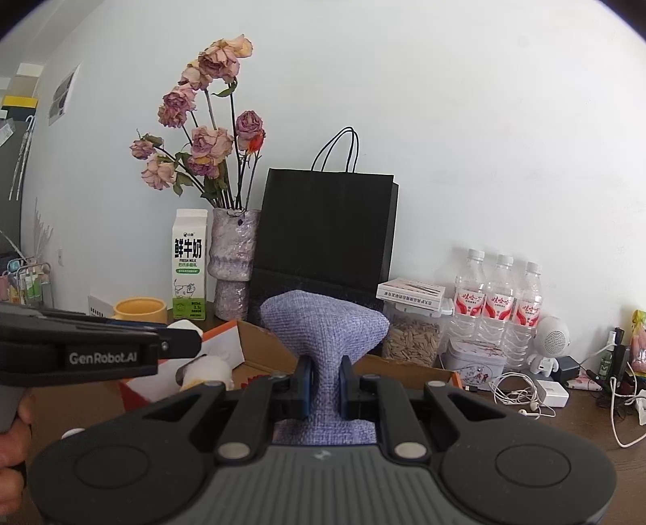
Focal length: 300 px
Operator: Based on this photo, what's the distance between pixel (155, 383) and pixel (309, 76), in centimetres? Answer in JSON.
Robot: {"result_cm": 69.9}
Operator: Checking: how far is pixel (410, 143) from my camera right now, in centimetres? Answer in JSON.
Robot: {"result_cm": 54.5}
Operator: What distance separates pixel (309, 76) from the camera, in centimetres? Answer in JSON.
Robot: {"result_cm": 58.1}
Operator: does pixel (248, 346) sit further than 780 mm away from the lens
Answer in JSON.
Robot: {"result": false}
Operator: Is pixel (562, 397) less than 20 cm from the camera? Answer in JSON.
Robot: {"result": false}
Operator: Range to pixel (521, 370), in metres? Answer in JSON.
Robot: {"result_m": 0.503}
